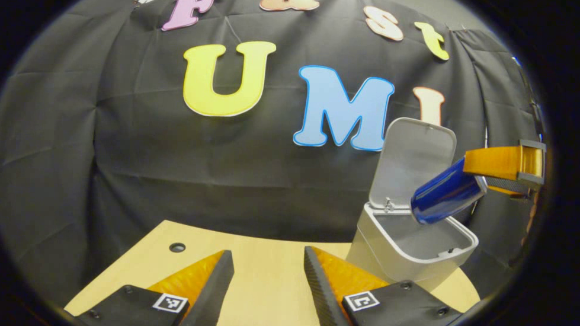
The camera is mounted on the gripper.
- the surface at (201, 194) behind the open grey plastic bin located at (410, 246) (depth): 25.6 centimeters
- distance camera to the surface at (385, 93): 64.4 centimeters
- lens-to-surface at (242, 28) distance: 56.5 centimeters
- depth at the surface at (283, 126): 64.7 centimeters
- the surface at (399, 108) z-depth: 65.9 centimeters
